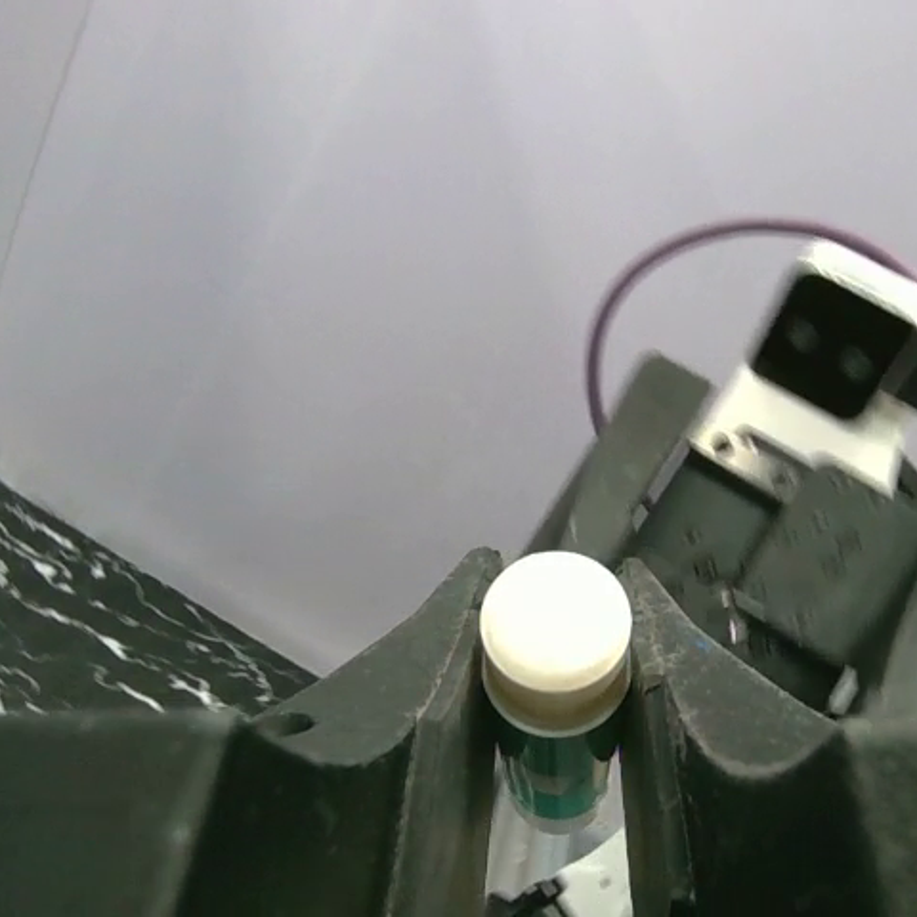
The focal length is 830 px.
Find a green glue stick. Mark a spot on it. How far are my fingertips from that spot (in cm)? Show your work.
Where the fingertips would meet: pixel (556, 565), depth ≈ 14.9 cm
Green glue stick: pixel (553, 625), depth ≈ 9.4 cm
Ahead = object depth - fingertip depth = 9.4 - 14.9 = -5.5 cm
Right of the fingertips ≈ 0.0 cm
Down from the fingertips ≈ 0.0 cm
Total distance = √(ahead² + right² + down²) = √((-5.5)² + 0.0² + 0.0²) = 5.5 cm
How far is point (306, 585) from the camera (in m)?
0.899
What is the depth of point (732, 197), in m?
0.704
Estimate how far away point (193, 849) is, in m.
0.034
